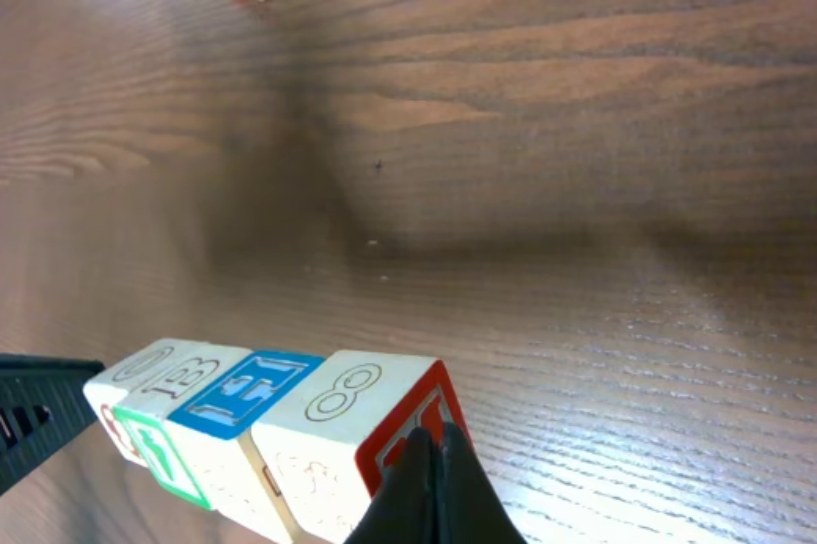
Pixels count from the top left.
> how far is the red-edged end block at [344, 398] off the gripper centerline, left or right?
left: 1.6 centimeters
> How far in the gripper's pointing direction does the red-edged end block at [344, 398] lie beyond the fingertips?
1.3 centimeters
